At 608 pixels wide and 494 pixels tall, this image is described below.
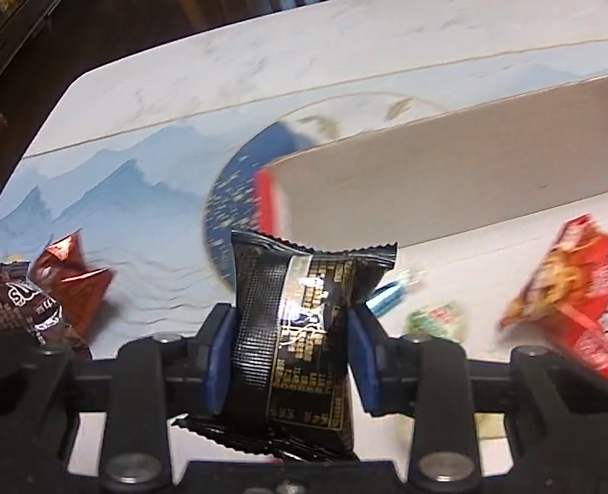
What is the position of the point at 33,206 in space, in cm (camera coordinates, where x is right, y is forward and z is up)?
(-30.6, 54.8, 4.0)

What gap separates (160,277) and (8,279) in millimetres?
244

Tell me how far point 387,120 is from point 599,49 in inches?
9.35

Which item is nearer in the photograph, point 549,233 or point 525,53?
point 549,233

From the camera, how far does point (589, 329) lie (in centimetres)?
25.9

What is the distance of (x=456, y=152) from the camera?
1.041 feet

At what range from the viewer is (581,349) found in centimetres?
25.9

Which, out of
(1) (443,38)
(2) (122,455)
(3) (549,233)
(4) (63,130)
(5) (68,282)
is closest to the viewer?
(2) (122,455)

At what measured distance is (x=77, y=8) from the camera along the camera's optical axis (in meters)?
2.99

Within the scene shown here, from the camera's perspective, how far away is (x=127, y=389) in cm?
7.9

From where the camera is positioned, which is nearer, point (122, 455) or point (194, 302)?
point (122, 455)

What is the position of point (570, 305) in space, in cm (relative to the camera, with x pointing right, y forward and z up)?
(14.9, 27.1, -3.5)

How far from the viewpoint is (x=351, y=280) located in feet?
0.43

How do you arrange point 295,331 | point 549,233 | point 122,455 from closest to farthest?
point 122,455 < point 295,331 < point 549,233

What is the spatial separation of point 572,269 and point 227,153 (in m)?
0.34

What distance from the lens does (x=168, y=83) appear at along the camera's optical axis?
2.031 ft

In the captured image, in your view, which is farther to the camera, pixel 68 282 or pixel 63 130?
pixel 63 130

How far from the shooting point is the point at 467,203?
352mm

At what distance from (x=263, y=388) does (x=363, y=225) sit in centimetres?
24.4

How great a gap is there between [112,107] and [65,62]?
2.28 m

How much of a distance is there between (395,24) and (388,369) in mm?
544

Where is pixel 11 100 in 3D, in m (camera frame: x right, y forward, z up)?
(-1.545, 2.424, 0.744)

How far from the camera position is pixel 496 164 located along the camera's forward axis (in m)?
0.33
